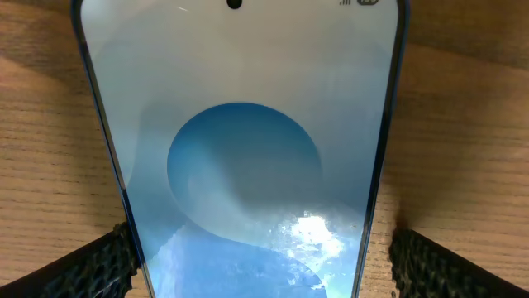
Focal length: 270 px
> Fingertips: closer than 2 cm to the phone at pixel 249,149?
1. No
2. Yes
1
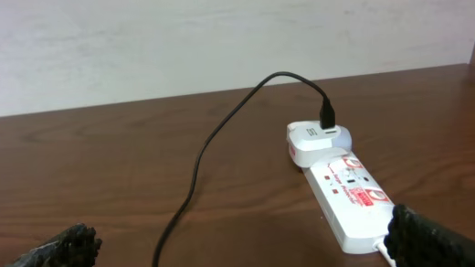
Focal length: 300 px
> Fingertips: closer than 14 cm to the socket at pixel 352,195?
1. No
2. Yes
1
